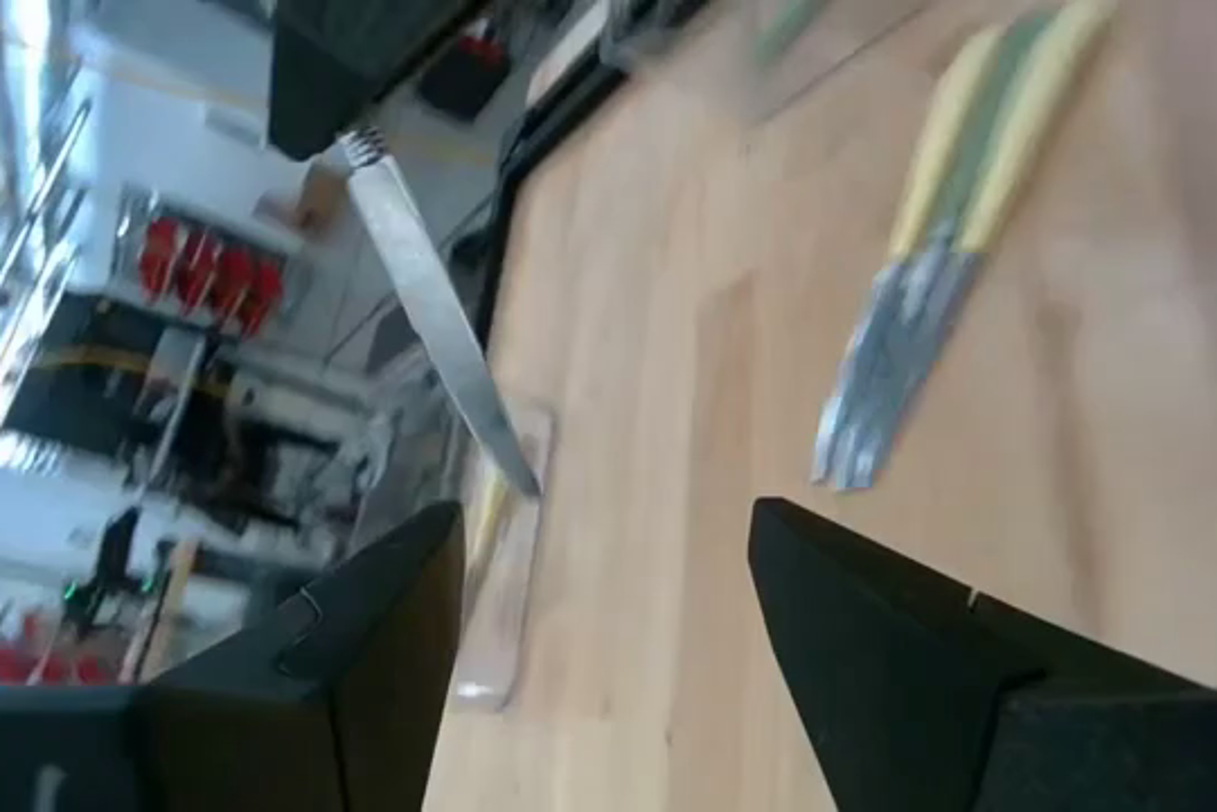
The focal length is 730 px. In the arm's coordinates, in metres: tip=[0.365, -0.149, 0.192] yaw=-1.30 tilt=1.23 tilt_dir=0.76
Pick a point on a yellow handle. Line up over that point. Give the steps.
Yellow handle: at (1058, 53)
Spot straight below the gripper: (1136, 729)
Gap right in the picture ≈ 0.081 m, ignoring height (the point only appears left of the landing spot because of the viewpoint)
Gap up in the picture ≈ 0.252 m
Picture right, in the arm's axes = (cos(yaw), sin(yaw)) = (cos(-1.30), sin(-1.30)) = (0.267, -0.964)
Picture up, in the arm's axes = (-sin(yaw), cos(yaw)) = (0.964, 0.267)
Move = gap right × picture right + gap up × picture up = 0.081 × (0.267, -0.964) + 0.252 × (0.964, 0.267) = (0.265, -0.011) m
Target = tip + move = (0.365, -0.149) + (0.265, -0.011) = (0.630, -0.160) m
Distance to move = √(0.265² + (-0.011)²) = 0.265 m
Lined up to begin with (within 0.02 m)? 0.265 ≥ 0.02, so no
